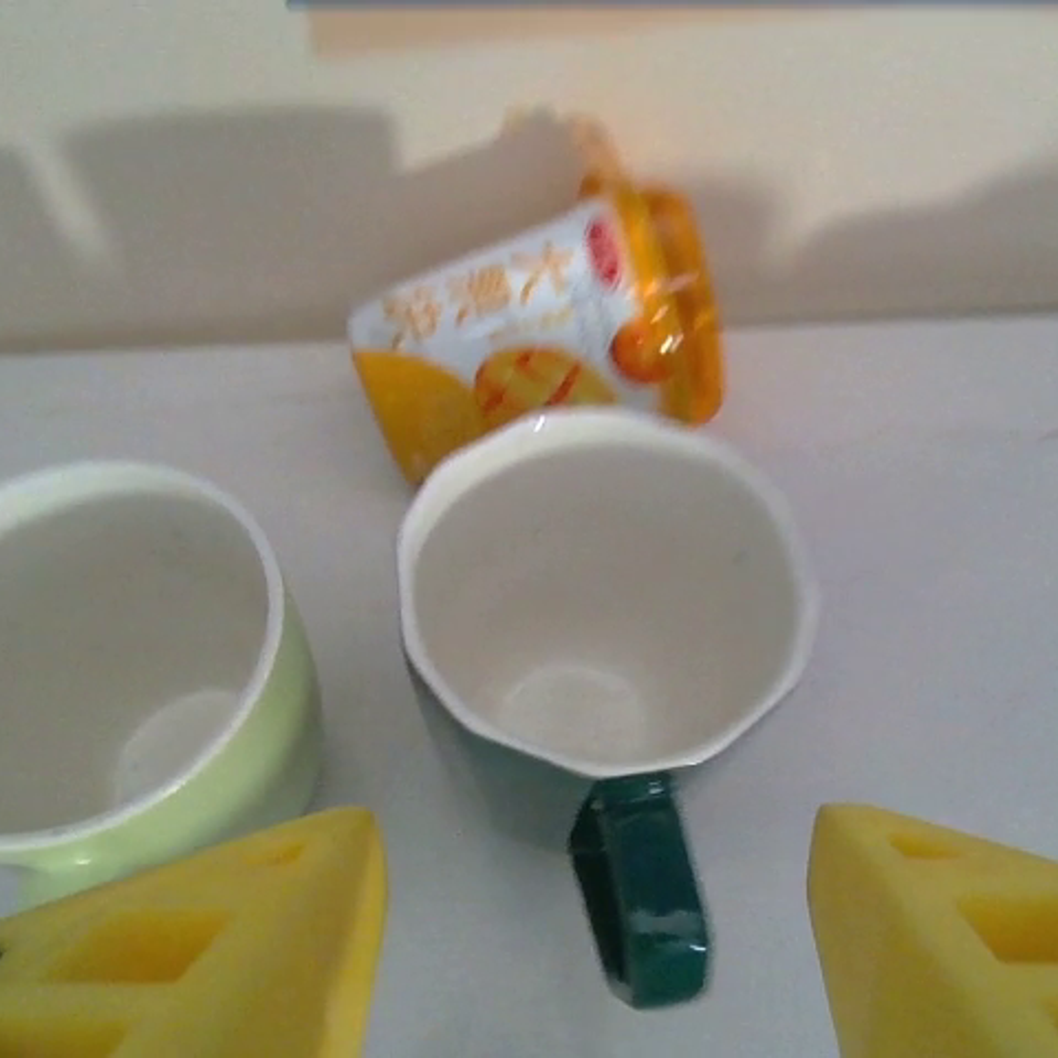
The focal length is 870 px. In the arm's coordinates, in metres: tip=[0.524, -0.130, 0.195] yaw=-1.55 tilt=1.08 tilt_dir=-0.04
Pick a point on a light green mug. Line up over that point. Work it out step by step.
Light green mug: pixel (100, 684)
Going straight down, the gripper lands at: (528, 1027)
Gap right in the image: about -0.120 m
Gap up in the image: about 0.078 m
Image right, in the arm's axes = (cos(yaw), sin(yaw)) = (cos(-1.55), sin(-1.55)) = (0.021, -1.000)
Image up, in the arm's axes = (-sin(yaw), cos(yaw)) = (1.000, 0.021)
Move = gap right * image right + gap up * image up = -0.120 * (0.021, -1.000) + 0.078 * (1.000, 0.021) = (0.075, 0.122) m
Goal = tip + move = (0.524, -0.130) + (0.075, 0.122) = (0.599, -0.008) m
Length of the move = sqrt(0.075^2 + 0.122^2) = 0.143 m
Lined up already (within 0.02 m)? 0.143 >= 0.02, so no
